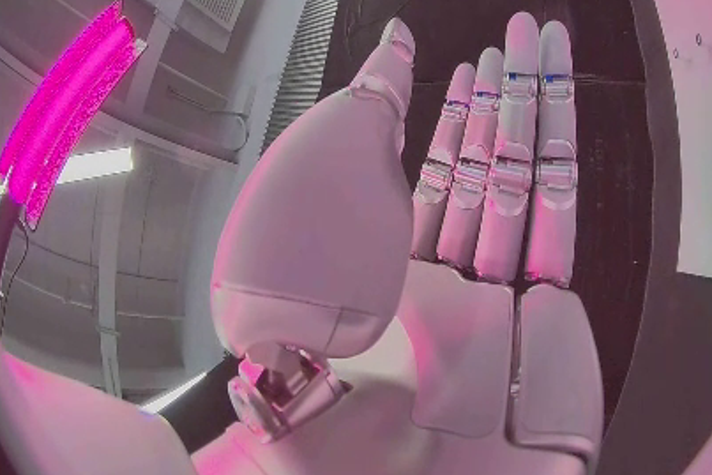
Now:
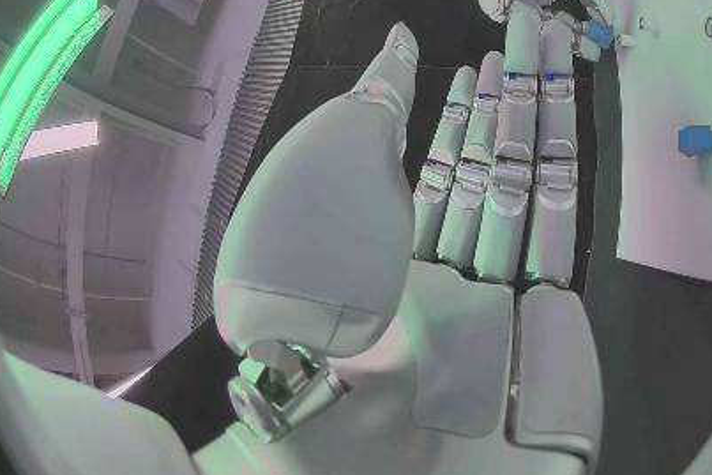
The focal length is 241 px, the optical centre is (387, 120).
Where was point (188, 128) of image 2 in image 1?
[221, 152]
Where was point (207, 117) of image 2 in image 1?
[240, 141]
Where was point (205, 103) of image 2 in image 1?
[238, 127]
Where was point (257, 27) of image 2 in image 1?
[286, 52]
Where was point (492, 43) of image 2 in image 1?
hidden
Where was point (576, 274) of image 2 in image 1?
[620, 286]
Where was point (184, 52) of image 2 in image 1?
[216, 78]
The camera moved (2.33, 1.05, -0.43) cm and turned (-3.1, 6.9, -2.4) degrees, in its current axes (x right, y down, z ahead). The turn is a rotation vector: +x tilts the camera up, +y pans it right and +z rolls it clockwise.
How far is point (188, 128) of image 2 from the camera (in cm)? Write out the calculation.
In image 1: (221, 152)
Lens distortion: too large to triangulate
Depth ≈ 158.6 cm
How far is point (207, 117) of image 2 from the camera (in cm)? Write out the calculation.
In image 1: (240, 141)
Lens distortion: too large to triangulate
Depth ≈ 154.3 cm
